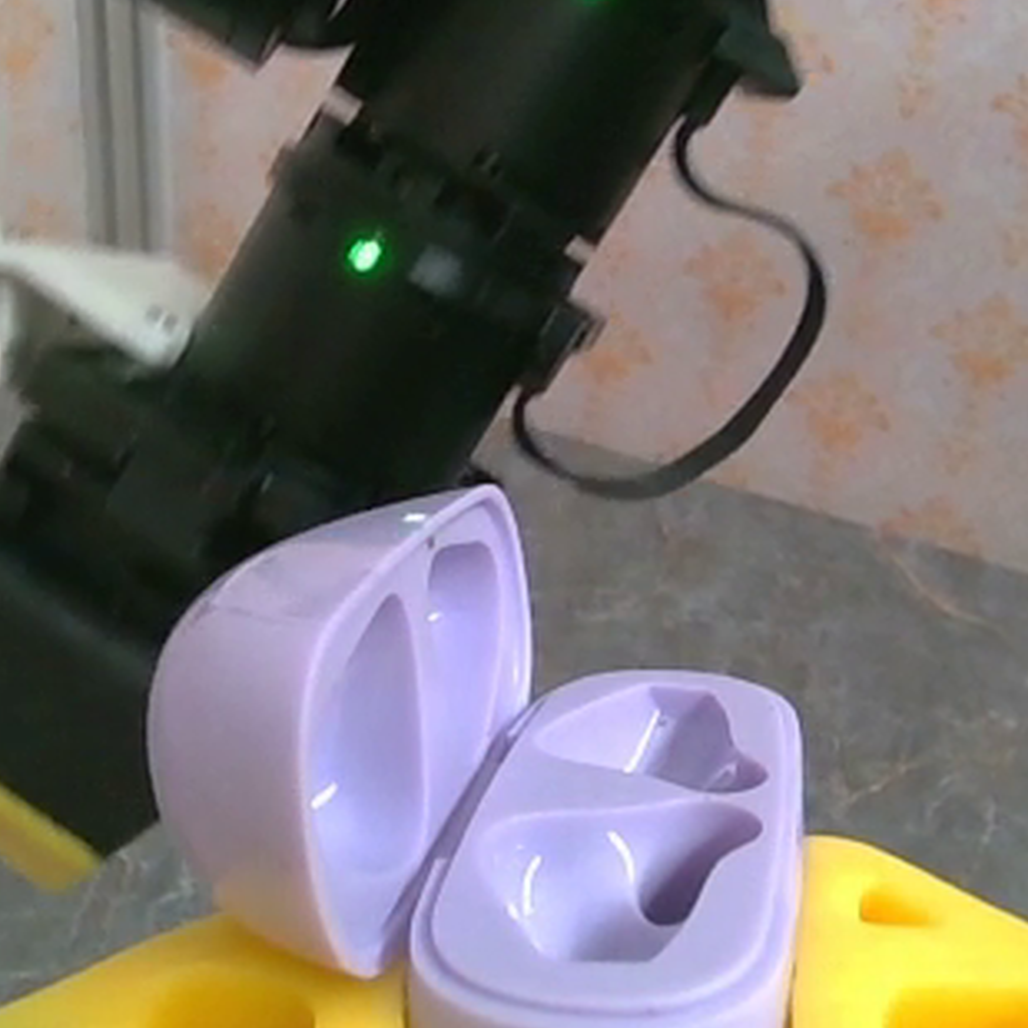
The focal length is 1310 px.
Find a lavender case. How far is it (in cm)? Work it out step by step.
Position in the image: (578, 860)
Edges: (187, 857), (800, 857)
Size in pixels = 800 − 187 = 613 px
Real size ≈ 3.4 cm
Depth = focal length × real size ÷ size in pixels = 1310 × 3.4 ÷ 613 = 7.3 cm
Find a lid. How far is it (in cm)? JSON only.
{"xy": [339, 681], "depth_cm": 7.1}
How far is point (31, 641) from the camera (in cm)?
21.1
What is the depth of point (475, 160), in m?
0.22
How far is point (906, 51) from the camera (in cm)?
64.6
